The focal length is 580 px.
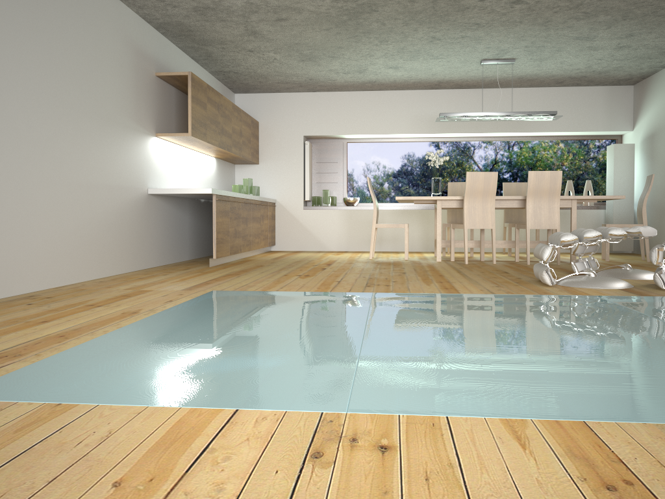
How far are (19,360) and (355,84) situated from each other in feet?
23.0

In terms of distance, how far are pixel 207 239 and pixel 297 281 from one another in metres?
3.40

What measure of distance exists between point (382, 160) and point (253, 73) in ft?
8.50

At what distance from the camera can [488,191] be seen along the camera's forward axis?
6.38 metres

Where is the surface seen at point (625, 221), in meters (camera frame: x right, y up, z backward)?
(4.10, 0.15, -8.05)

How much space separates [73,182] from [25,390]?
3.06 m

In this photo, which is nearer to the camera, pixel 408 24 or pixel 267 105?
pixel 408 24

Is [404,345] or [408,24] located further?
[408,24]

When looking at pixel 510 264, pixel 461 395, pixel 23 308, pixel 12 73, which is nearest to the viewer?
pixel 461 395

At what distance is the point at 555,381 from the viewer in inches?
69.4

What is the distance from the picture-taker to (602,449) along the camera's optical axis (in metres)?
1.24

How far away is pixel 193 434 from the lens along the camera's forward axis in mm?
1326

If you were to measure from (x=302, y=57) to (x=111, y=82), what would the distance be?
8.65 feet

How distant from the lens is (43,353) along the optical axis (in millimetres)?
2128

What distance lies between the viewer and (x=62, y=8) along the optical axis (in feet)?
13.9

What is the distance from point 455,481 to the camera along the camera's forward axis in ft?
3.57

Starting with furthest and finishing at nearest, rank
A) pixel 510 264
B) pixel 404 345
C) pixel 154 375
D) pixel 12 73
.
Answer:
pixel 510 264 → pixel 12 73 → pixel 404 345 → pixel 154 375

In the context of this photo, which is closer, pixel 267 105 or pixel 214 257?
pixel 214 257

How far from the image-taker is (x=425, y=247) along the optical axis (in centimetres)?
876

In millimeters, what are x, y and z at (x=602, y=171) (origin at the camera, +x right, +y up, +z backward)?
(4177, 942, -8890)

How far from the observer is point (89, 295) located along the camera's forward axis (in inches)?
147

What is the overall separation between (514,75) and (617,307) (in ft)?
17.5

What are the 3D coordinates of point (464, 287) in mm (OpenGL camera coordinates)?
(959, -401, -4178)
